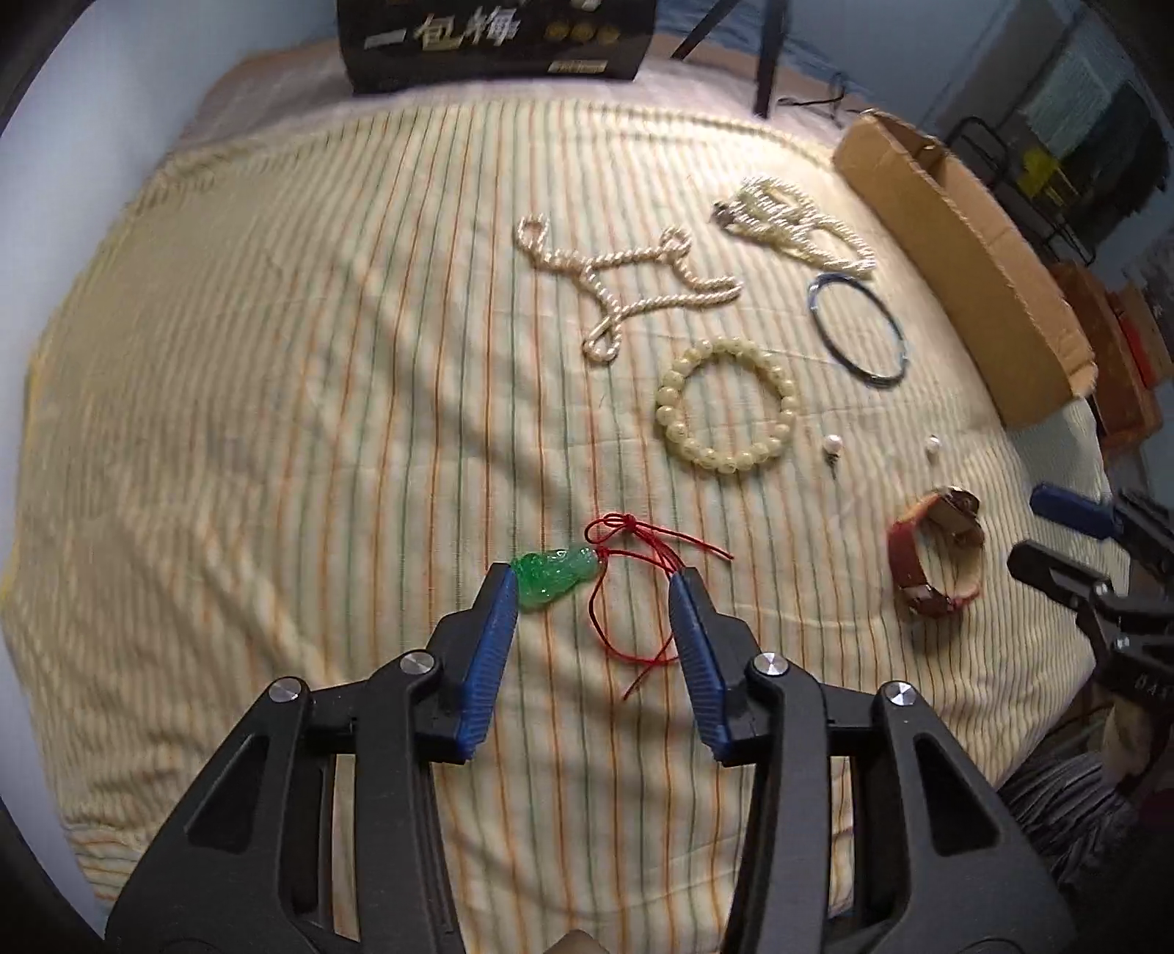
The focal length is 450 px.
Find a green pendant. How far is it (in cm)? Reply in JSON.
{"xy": [555, 577], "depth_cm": 14.2}
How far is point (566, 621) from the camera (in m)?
0.139
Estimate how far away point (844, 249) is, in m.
0.231
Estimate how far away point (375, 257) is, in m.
0.169
